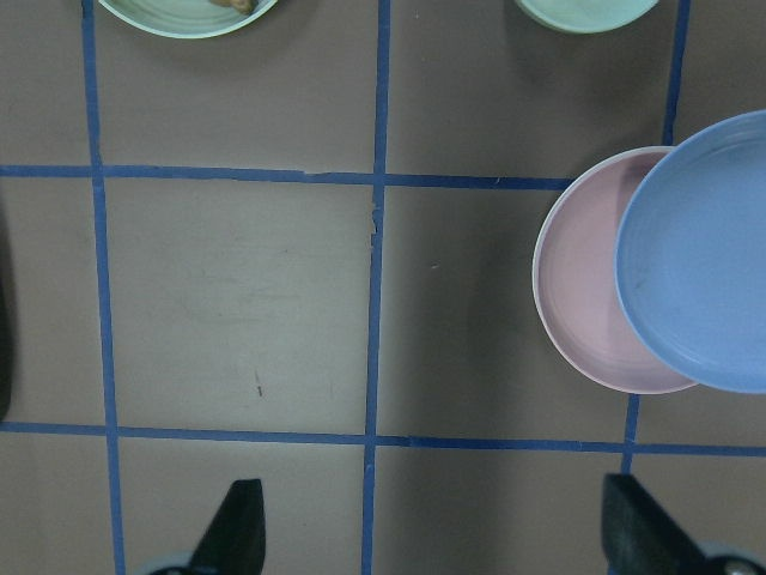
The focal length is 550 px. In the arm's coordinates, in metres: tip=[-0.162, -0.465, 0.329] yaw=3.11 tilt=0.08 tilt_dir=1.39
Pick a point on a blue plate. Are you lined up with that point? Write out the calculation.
Blue plate: at (689, 250)
Going straight down, the gripper lands at: (404, 285)
Error right in the image ≈ 0.241 m
Error up in the image ≈ 0.031 m
Image right, in the arm's axes = (cos(yaw), sin(yaw)) = (cos(3.11), sin(3.11)) = (-1.000, 0.032)
Image up, in the arm's axes = (-sin(yaw), cos(yaw)) = (-0.032, -1.000)
Move = error right × image right + error up × image up = 0.241 × (-1.000, 0.032) + 0.031 × (-0.032, -1.000) = (-0.242, -0.023) m
New position = tip + move = (-0.162, -0.465) + (-0.242, -0.023) = (-0.404, -0.488) m
Length of the move = √((-0.242)² + (-0.023)²) = 0.243 m
Lined up (within 0.02 m)? 0.243 ≥ 0.02, so no
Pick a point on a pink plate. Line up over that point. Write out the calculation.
Pink plate: at (587, 324)
Going straight down, the gripper lands at: (404, 285)
Error right in the image ≈ 0.161 m
Error up in the image ≈ -0.035 m
Image right, in the arm's axes = (cos(yaw), sin(yaw)) = (cos(3.11), sin(3.11)) = (-1.000, 0.032)
Image up, in the arm's axes = (-sin(yaw), cos(yaw)) = (-0.032, -1.000)
Move = error right × image right + error up × image up = 0.161 × (-1.000, 0.032) + (-0.035) × (-0.032, -1.000) = (-0.160, 0.040) m
New position = tip + move = (-0.162, -0.465) + (-0.160, 0.040) = (-0.322, -0.425) m
Length of the move = √((-0.160)² + 0.040²) = 0.165 m
Lined up before moving (within 0.02 m)? 0.165 ≥ 0.02, so no
